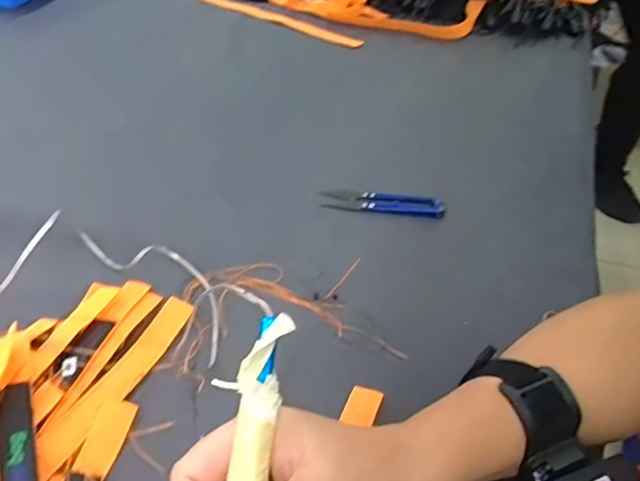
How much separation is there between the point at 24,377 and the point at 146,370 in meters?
0.07

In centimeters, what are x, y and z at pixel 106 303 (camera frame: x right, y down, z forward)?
(-15.3, 4.5, 38.4)

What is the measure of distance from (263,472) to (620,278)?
4.979ft

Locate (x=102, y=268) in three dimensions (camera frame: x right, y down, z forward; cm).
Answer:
(-17.1, 2.2, 42.3)

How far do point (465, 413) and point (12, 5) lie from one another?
2.731ft

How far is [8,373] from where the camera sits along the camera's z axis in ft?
1.06

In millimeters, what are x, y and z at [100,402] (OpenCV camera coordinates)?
(-134, 99, 328)

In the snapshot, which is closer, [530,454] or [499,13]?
[530,454]

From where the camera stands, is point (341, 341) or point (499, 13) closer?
point (341, 341)

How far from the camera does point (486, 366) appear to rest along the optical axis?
0.32 metres

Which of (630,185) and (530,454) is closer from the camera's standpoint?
(530,454)

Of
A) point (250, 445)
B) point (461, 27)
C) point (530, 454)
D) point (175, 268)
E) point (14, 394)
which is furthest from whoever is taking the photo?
point (461, 27)

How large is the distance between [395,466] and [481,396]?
7.0 cm

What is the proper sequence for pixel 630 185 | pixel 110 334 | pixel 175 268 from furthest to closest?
1. pixel 630 185
2. pixel 175 268
3. pixel 110 334

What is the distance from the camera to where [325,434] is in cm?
26.0

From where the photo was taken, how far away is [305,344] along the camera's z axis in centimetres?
38.9

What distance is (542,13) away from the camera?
83.8 centimetres

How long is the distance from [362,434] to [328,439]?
0.02 meters

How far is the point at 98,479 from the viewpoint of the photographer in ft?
0.98

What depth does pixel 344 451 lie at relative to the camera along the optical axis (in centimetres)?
25.4

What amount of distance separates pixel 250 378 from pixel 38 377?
0.571ft

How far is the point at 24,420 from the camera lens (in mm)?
309

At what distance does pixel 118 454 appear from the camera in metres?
0.31
